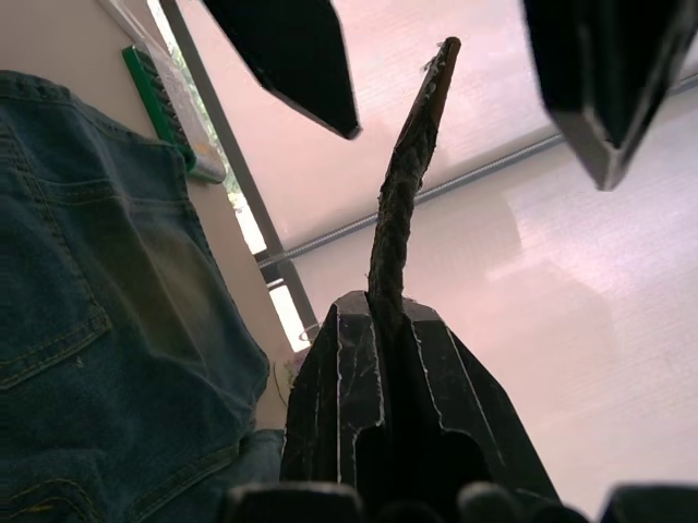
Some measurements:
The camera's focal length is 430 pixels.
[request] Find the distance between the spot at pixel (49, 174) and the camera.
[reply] ~11.0 in
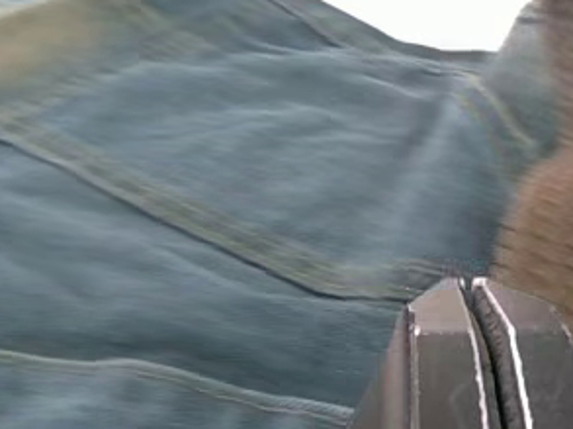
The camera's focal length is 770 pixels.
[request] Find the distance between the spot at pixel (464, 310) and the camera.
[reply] ~3.1 in
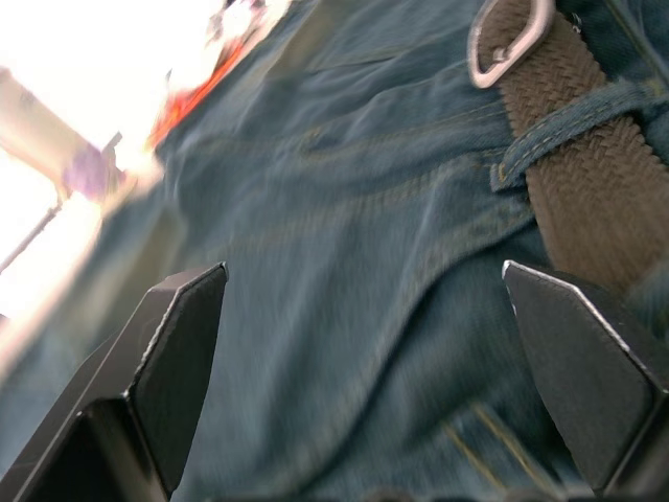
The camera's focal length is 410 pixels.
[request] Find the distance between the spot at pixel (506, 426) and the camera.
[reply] ~3.9 in
